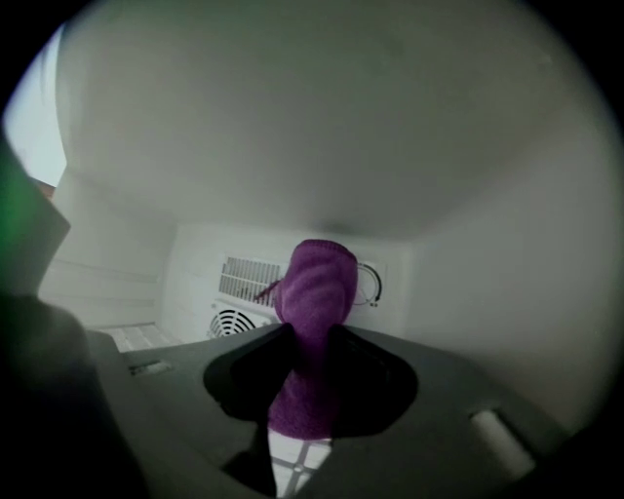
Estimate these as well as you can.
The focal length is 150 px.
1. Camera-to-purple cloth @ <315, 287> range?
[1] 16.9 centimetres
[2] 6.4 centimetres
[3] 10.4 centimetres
[3]
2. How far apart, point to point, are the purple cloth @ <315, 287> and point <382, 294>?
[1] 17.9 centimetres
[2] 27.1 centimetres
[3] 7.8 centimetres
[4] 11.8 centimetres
[3]
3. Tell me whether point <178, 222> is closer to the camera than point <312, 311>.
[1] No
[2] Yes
[1]
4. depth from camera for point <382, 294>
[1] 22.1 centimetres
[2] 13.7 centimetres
[2]
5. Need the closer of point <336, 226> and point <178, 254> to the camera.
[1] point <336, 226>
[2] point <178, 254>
[1]
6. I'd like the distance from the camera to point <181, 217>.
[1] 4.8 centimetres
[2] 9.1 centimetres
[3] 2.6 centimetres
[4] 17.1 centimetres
[4]
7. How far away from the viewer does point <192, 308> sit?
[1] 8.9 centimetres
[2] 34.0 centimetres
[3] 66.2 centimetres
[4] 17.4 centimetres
[4]
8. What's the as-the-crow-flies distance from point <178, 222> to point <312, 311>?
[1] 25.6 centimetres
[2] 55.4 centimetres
[1]
